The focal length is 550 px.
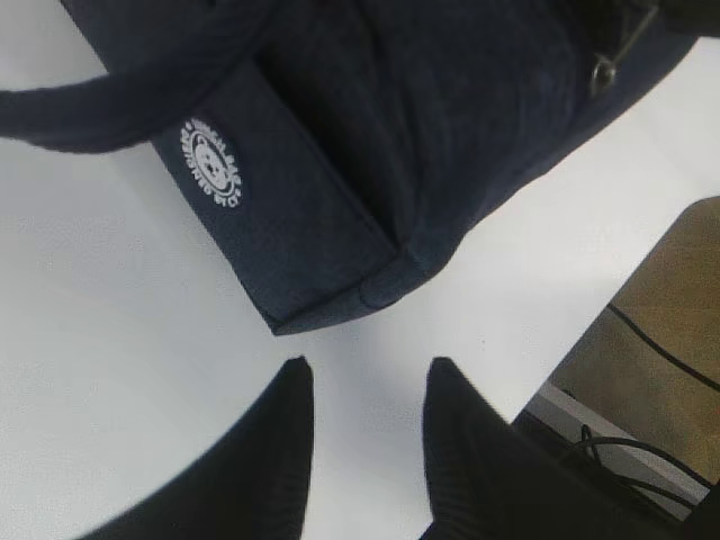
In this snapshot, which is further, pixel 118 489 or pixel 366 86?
pixel 118 489

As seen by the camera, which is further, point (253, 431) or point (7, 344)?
point (7, 344)

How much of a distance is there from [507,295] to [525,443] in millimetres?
261

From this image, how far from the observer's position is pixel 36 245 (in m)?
0.264

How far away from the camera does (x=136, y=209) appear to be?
10.95 inches

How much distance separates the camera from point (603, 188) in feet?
1.185

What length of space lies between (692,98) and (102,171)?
381mm

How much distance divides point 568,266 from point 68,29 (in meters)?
0.308

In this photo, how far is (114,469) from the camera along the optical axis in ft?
0.878

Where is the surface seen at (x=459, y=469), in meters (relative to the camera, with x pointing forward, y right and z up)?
(0.087, 0.016, -0.034)

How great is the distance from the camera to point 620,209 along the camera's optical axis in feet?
1.194

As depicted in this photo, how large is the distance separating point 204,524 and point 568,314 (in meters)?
0.320

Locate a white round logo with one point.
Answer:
(212,163)

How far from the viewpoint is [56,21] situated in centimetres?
27.3

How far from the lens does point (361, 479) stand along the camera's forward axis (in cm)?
30.1

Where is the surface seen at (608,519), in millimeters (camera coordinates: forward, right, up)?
(65, 29, -31)

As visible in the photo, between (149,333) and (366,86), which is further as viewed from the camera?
(149,333)

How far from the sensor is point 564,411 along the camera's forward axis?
0.846 m
